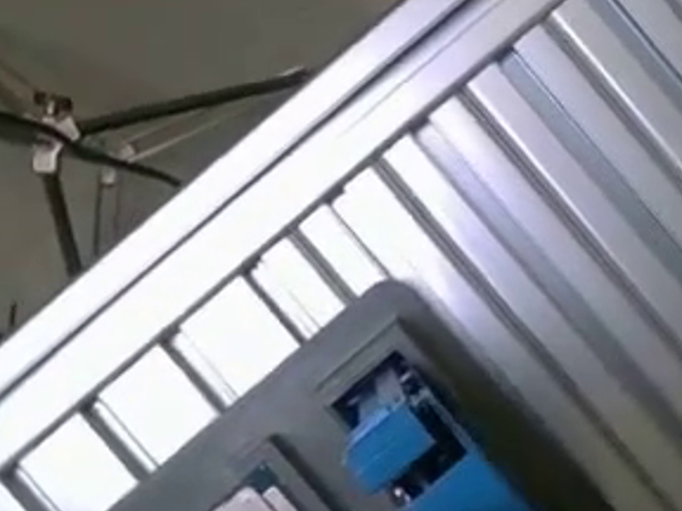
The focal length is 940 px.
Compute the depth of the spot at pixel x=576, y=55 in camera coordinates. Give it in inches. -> 13.5
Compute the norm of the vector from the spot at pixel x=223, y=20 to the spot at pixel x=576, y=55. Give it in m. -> 0.881
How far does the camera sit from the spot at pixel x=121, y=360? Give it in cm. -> 34.2
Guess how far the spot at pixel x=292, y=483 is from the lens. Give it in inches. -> 12.7
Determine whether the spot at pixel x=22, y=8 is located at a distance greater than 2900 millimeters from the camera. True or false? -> False
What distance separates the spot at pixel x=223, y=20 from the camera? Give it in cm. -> 116.6
